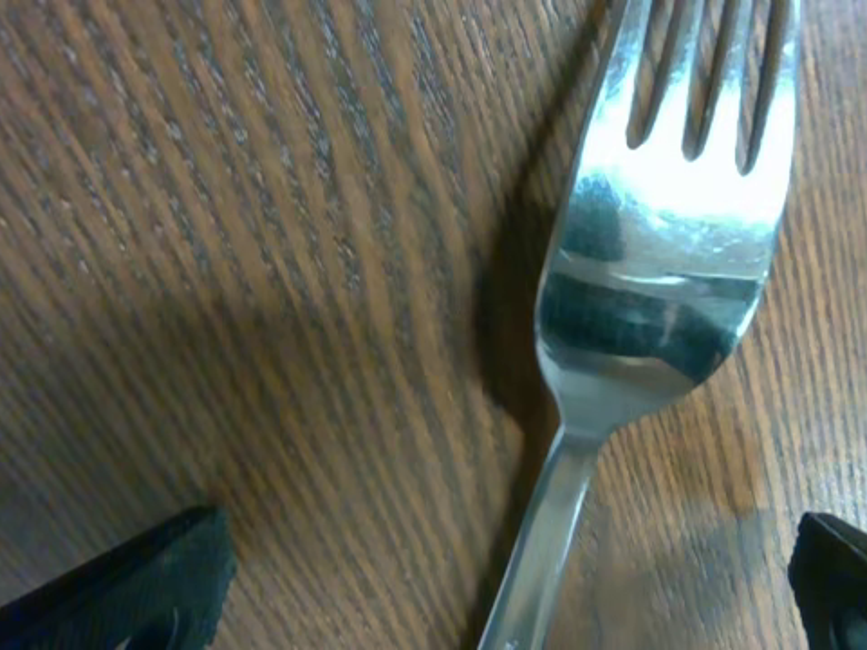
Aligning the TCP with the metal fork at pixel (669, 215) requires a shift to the right.
